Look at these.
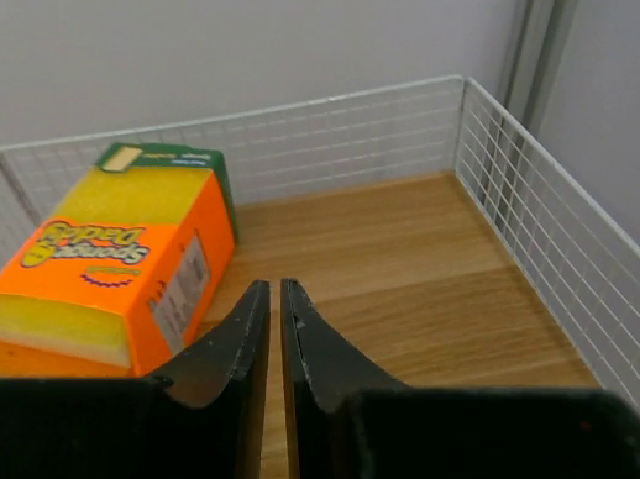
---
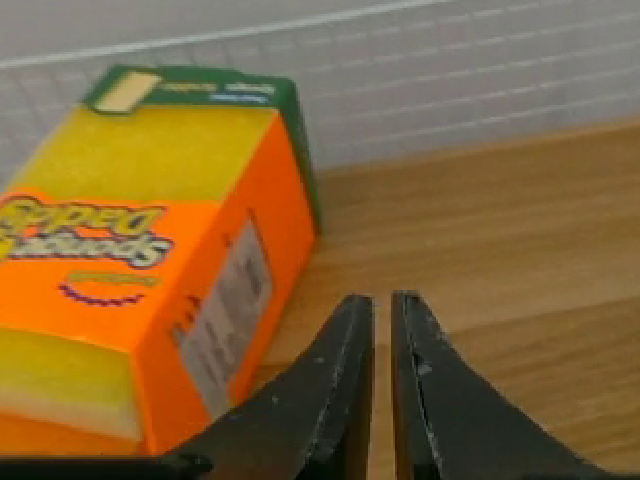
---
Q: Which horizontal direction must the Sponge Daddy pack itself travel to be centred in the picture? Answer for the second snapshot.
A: Right
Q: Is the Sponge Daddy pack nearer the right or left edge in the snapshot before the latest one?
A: Left
